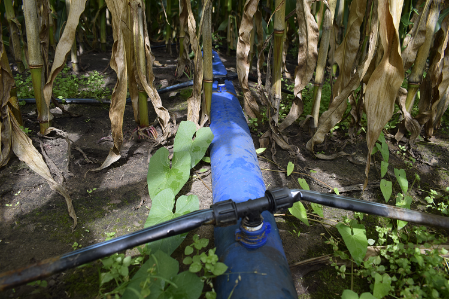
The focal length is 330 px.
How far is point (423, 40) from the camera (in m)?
0.730
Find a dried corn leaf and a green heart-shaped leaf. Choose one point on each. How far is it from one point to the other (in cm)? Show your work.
Dried corn leaf: at (38, 164), depth ≈ 65.6 cm
Green heart-shaped leaf: at (167, 173), depth ≈ 64.3 cm
Offset across the image ≈ 25.9 cm
Depth offset = 65.6 - 64.3 = 1.3 cm
Straight-line distance = √(offset across the image² + depth offset²) = √(25.9² + 1.3²) = 25.9 cm
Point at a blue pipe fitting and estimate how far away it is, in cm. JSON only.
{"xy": [252, 235], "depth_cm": 45.8}
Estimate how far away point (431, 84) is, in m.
0.830
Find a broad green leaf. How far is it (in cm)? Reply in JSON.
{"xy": [167, 214], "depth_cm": 53.7}
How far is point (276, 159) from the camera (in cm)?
80.2
